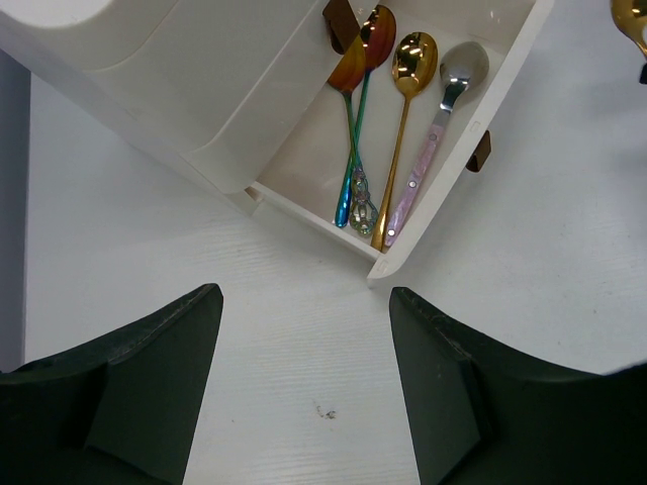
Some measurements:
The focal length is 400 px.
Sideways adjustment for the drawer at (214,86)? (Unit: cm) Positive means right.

-4.9

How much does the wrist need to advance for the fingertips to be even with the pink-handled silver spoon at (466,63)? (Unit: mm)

266

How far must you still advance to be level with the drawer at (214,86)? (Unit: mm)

111

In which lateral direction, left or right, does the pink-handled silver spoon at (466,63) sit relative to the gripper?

right

